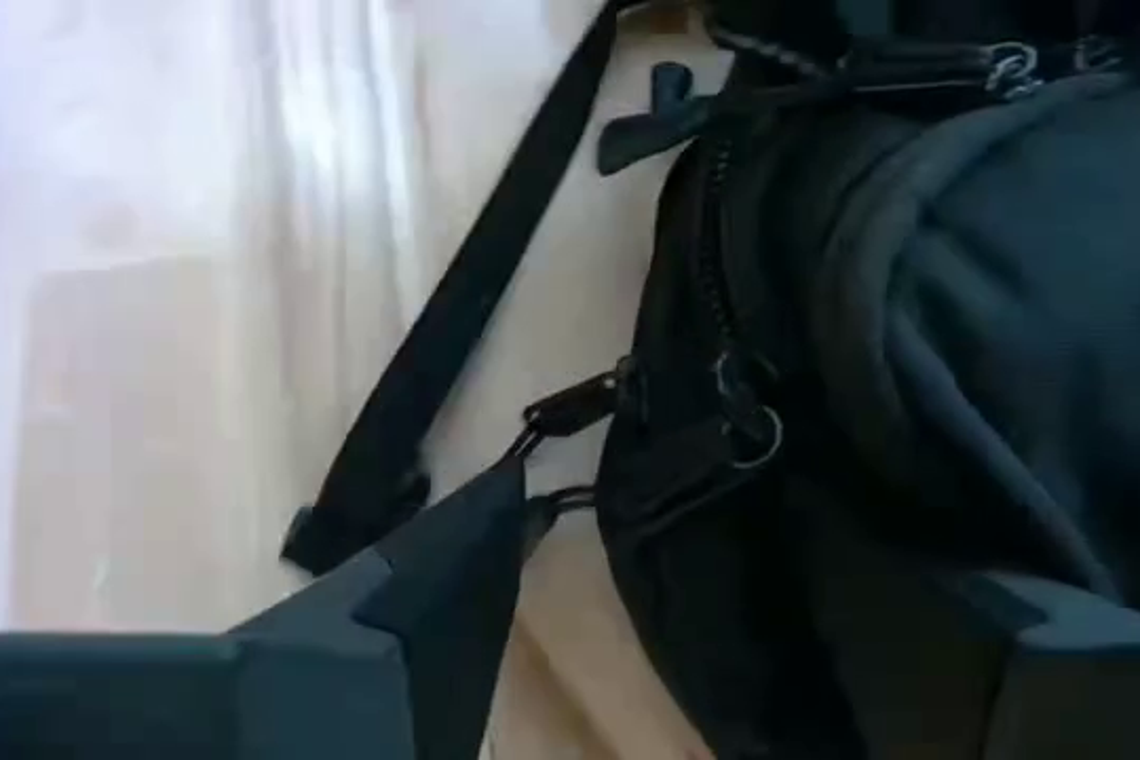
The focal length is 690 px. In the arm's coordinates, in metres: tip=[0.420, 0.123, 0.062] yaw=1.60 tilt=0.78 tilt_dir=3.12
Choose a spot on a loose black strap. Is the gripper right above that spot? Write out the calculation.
Loose black strap: at (469, 317)
Where the gripper would land: (679, 498)
Gap right in the picture ≈ -0.042 m
Gap up in the picture ≈ 0.053 m
Picture right, in the arm's axes = (cos(yaw), sin(yaw)) = (cos(1.60), sin(1.60)) = (-0.029, 1.000)
Picture up, in the arm's axes = (-sin(yaw), cos(yaw)) = (-1.000, -0.029)
Move = gap right · picture right + gap up · picture up = -0.042 · (-0.029, 1.000) + 0.053 · (-1.000, -0.029) = (-0.052, -0.044) m
New position = tip + move = (0.420, 0.123) + (-0.052, -0.044) = (0.368, 0.079) m
Distance to move = √((-0.052)² + (-0.044)²) = 0.068 m
Lined up (within 0.02 m)? 0.068 ≥ 0.02, so no
